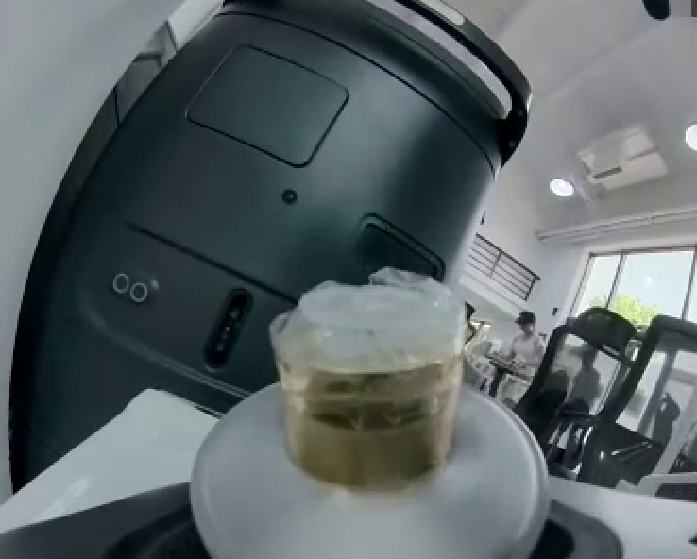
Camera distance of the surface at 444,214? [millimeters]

348

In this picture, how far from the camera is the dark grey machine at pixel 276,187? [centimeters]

29.3

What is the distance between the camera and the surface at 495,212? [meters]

5.886

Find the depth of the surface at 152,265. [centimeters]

26.7

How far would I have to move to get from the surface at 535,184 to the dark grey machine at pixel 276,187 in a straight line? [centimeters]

749.8

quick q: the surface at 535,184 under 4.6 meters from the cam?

no

